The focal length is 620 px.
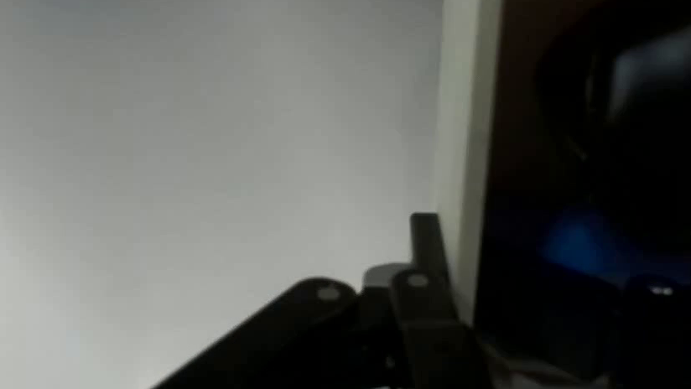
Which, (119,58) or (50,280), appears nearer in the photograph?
(119,58)

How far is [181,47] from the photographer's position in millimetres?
279

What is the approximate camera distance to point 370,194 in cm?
32.5

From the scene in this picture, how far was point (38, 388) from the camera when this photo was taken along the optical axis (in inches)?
13.99

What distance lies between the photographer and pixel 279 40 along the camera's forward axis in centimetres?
28.3

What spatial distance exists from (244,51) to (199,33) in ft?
0.071

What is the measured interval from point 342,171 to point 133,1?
127mm

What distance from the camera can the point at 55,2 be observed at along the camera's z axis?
0.266m

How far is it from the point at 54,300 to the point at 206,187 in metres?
0.108

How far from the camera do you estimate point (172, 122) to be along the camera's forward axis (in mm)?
295

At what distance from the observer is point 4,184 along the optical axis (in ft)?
0.990

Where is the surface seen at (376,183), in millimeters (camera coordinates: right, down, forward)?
(16, -6, 322)

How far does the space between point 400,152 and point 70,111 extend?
16.1 centimetres

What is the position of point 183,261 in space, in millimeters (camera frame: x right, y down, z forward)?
(-87, 36, 331)

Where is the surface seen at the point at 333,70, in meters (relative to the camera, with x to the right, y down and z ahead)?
(-0.006, -0.059, 0.293)

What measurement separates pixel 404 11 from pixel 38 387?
0.292m

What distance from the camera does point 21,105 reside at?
0.937ft

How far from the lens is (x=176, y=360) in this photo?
14.13 inches

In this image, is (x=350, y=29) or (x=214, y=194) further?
(x=214, y=194)

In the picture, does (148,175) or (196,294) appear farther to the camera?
(196,294)

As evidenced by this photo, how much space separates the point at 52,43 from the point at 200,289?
0.147 m
